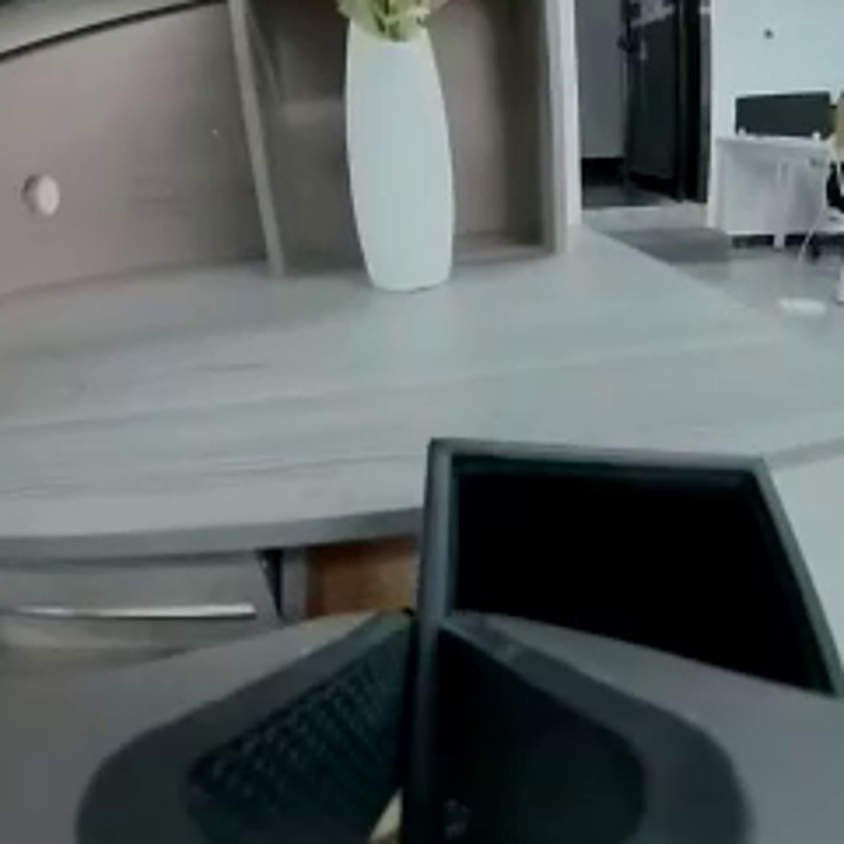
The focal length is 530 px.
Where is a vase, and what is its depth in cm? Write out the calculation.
Position in the image: (400, 138)
Endpoints: (347, 159), (448, 150)
Apparent span = √((448 − 347)² + (159 − 150)²) = 101 px
True span ≈ 7.3 cm
Depth = focal length × true span / apparent span = 530 × 7.3 / 101 = 38.3 cm
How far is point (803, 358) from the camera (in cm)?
23.9
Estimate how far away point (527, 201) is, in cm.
51.7
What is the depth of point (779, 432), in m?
0.19
